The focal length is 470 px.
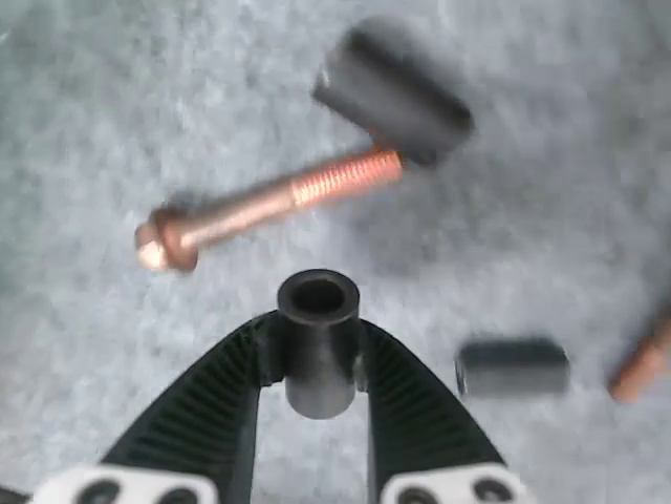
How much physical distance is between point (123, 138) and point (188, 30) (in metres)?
0.04

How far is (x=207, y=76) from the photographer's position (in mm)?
116

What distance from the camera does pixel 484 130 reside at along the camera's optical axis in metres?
0.12

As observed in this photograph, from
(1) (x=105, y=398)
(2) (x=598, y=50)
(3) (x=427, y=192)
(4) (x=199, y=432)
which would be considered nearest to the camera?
(4) (x=199, y=432)

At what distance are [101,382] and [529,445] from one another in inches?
6.77

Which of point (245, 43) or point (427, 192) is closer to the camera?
point (245, 43)

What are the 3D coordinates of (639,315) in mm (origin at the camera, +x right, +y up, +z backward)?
(96, -21, -155)

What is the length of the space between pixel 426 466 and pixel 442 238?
0.244ft

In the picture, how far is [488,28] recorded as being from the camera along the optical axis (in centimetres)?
10.8

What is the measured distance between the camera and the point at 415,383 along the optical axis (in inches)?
4.06

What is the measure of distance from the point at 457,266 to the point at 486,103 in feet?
0.17

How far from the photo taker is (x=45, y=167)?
0.13m

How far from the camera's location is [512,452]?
0.648 ft

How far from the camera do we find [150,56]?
11.4 centimetres

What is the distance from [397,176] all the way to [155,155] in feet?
0.22

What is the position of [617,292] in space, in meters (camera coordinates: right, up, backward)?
(0.086, -0.013, -0.150)

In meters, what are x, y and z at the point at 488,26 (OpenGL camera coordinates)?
(0.032, 0.051, -0.108)

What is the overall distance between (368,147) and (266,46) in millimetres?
35

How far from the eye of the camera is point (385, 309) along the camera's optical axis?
0.16 metres

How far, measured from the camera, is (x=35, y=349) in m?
0.17

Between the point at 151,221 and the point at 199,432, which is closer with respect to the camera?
the point at 199,432

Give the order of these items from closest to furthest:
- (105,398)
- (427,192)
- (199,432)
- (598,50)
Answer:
(199,432) → (598,50) → (427,192) → (105,398)
